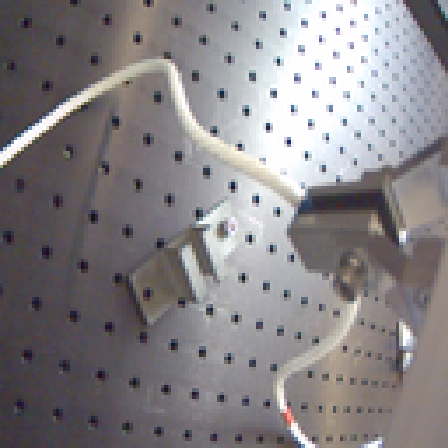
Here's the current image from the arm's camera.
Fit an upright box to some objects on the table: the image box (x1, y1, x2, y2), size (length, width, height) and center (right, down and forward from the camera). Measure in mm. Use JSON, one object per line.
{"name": "metal bracket", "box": [130, 203, 238, 326], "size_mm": [87, 38, 29], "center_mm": [-17, 21, 251]}

